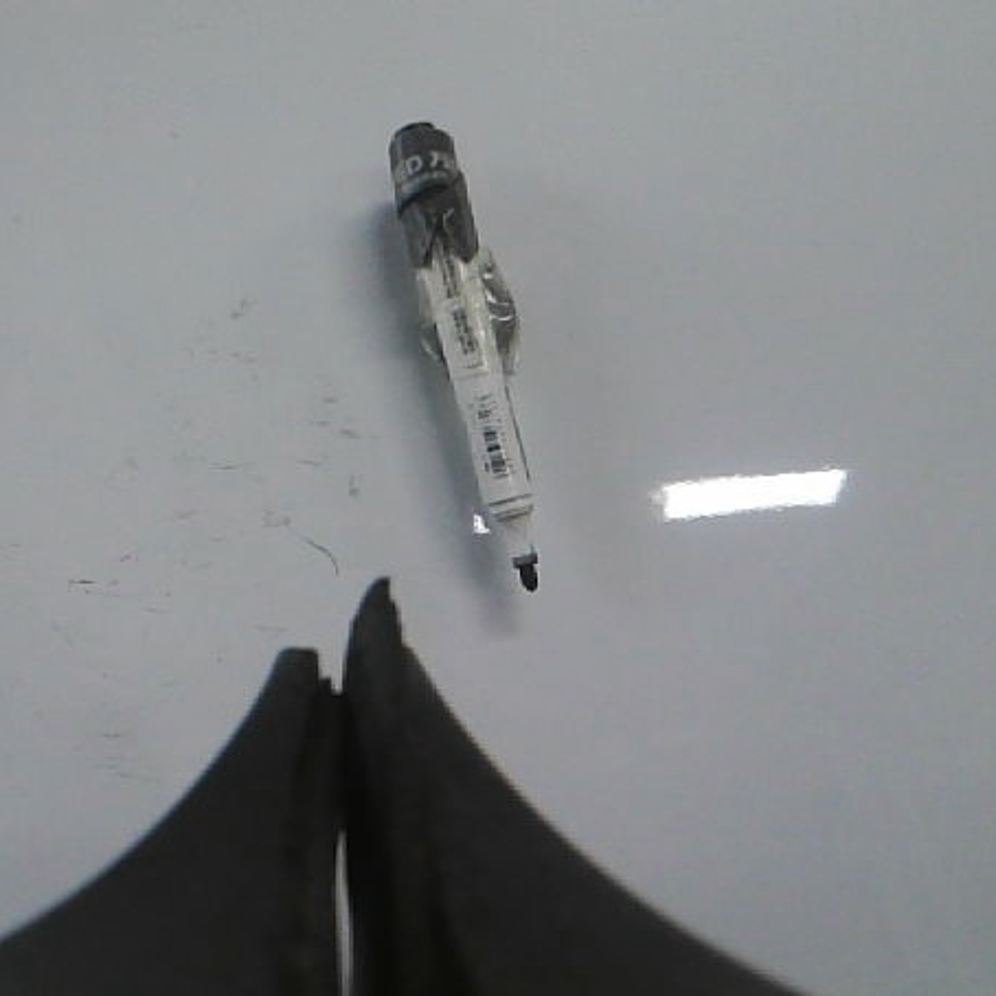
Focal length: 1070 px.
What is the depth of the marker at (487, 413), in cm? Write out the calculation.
Actual size ≈ 13.6 cm
Opposite edges: (426, 124), (525, 588)
Size in pixels = √((525 - 426)² + (588 - 124)²) = 474 px
Distance from the camera = focal length · actual size / size in pixels = 1070 · 13.6 / 474 = 30.7 cm
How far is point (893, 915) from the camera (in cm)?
30.8
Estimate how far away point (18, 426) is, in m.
0.338
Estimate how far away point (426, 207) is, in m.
0.307
